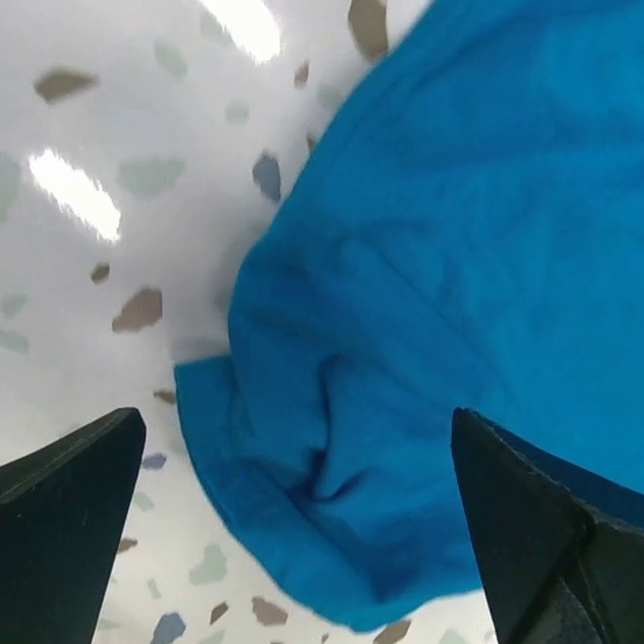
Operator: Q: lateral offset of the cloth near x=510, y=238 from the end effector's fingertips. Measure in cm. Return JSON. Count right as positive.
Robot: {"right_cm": 7.6}
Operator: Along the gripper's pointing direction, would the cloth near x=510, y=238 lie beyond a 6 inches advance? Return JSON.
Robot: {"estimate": false}
